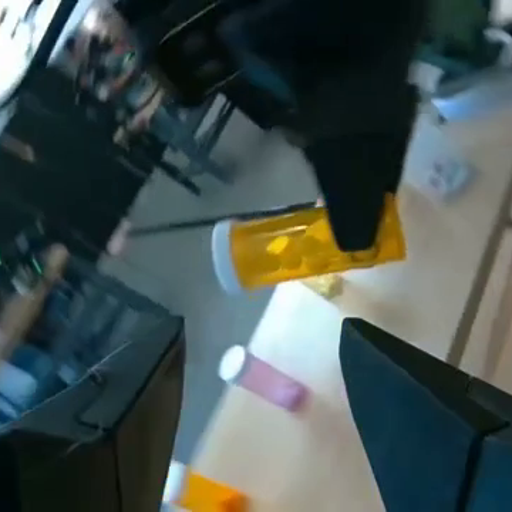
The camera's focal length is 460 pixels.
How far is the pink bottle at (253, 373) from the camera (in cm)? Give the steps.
Physical size ≈ 6.9 cm
Endpoints: (222, 358), (305, 399)
Size in the image = √((305 − 222)² + (399 − 358)²) = 93 px
Depth = focal length × physical size ÷ size in the image = 460 × 6.9 ÷ 93 = 34.1 cm
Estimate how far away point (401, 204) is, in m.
0.370
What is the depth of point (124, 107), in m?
3.418
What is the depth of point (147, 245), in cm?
363.8
